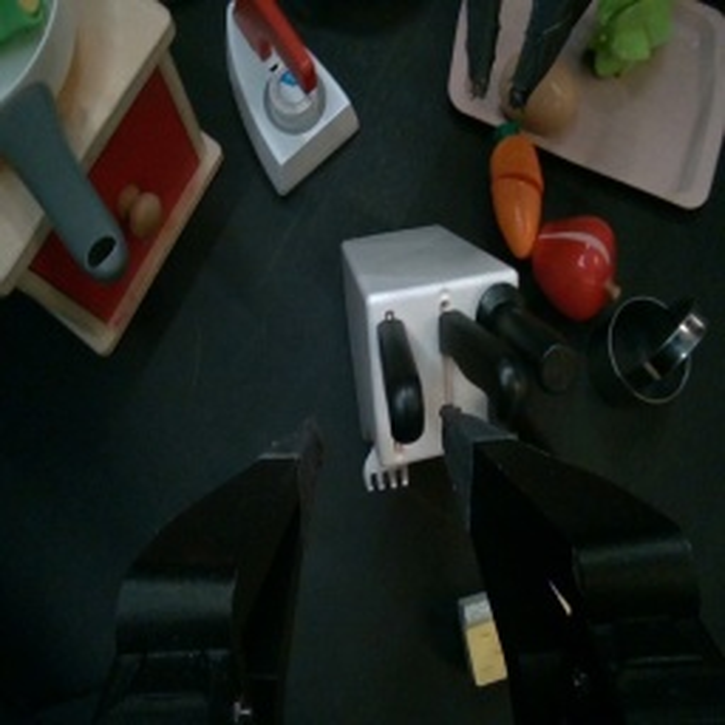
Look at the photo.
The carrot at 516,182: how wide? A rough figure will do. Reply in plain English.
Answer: I'd put it at 3cm.
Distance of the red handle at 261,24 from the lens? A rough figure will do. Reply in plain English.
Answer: I'd say 28cm.
